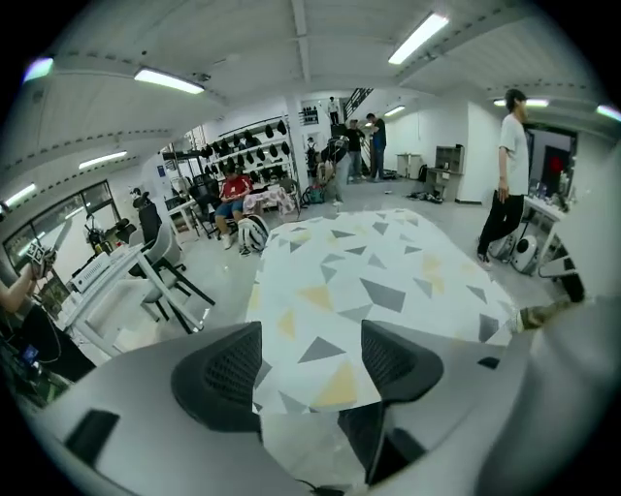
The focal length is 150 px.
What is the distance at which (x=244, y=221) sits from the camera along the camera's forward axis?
64.36 inches

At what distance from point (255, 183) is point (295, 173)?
91.2 cm

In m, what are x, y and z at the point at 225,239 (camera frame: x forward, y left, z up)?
(2.002, 1.310, 0.155)

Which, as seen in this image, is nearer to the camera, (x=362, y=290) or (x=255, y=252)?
(x=362, y=290)

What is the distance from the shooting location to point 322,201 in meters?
3.202

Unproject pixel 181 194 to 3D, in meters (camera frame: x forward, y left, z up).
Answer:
(4.260, 4.971, 2.123)

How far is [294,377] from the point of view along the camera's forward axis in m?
0.190

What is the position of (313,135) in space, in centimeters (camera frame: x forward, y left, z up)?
(613.7, -2.9, 567.5)

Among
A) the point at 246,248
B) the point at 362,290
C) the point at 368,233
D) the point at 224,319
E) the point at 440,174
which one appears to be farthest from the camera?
the point at 440,174

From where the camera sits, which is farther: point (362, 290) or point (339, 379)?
point (362, 290)

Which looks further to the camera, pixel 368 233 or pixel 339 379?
pixel 368 233

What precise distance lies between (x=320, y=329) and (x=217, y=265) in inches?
73.91

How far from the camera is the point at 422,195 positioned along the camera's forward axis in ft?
8.980

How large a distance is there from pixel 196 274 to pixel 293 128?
3.343 meters

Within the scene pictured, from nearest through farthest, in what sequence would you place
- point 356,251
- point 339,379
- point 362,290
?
1. point 339,379
2. point 362,290
3. point 356,251

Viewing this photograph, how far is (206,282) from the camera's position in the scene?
1.432m

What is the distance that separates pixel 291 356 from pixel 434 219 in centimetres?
277.7

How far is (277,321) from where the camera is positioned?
284mm

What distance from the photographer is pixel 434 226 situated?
0.523m

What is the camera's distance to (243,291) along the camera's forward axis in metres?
1.277

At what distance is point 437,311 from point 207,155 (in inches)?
156.27

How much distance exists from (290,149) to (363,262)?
308.1cm

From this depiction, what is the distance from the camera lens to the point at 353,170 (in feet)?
12.416
